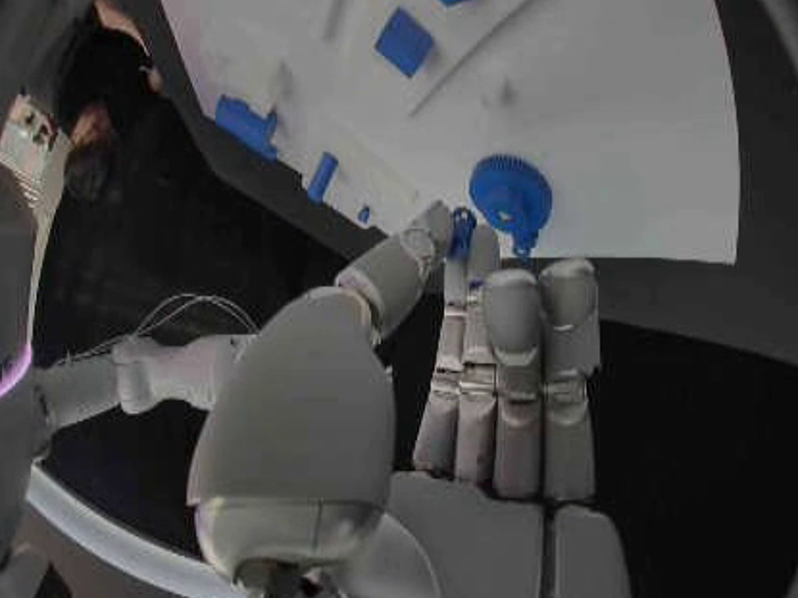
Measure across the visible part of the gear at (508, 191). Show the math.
True size ≈ 5.7 cm
Edge pixels: (482, 160), (541, 229)
Apparent size = √((541 - 482)² + (229 - 160)²) = 91 px
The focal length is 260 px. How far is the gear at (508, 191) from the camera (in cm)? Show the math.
Depth = focal length × true size / apparent size = 260 × 5.7 / 91 = 16.3 cm
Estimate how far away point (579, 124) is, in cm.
9.7
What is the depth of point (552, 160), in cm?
12.8
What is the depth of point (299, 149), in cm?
25.2
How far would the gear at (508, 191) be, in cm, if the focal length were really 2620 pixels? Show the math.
Depth = focal length × true size / apparent size = 2620 × 5.7 / 91 = 164.1 cm
